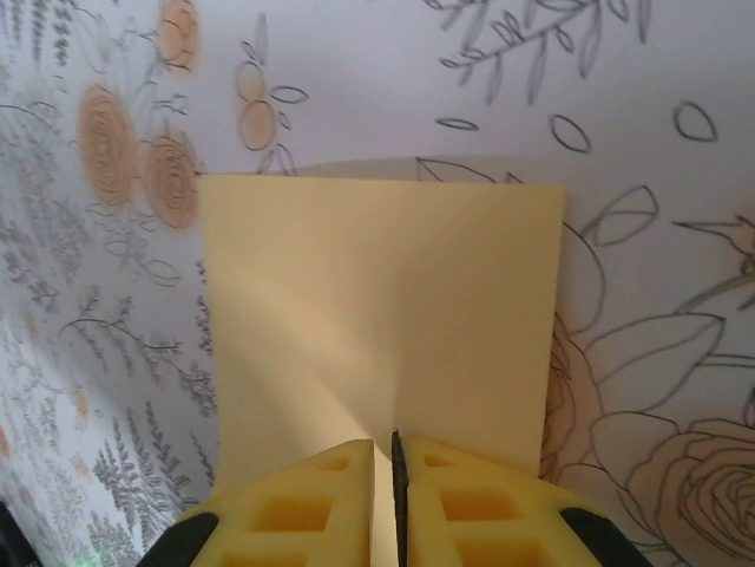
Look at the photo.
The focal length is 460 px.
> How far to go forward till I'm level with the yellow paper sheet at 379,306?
About 1.7 centimeters.
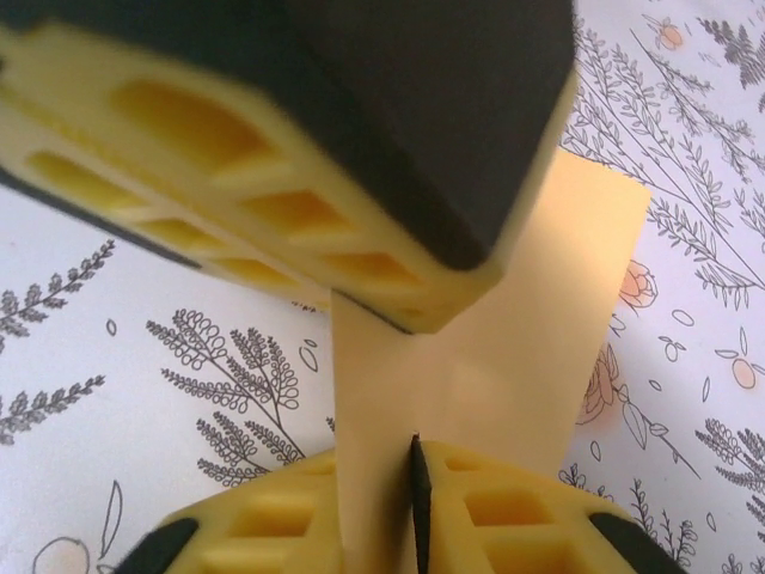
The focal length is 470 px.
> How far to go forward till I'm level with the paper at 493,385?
About 2.0 centimeters.
